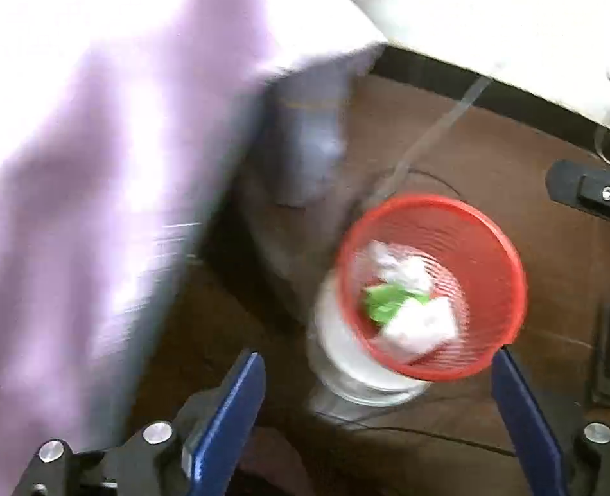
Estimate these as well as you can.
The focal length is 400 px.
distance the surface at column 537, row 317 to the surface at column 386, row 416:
408mm.
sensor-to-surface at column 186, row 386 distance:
785mm.
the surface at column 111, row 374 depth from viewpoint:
118mm.
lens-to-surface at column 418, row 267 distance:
519mm.
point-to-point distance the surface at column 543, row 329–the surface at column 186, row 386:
800mm.
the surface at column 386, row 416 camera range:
736mm.
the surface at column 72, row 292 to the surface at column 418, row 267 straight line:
473mm.
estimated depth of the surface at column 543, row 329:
764mm.
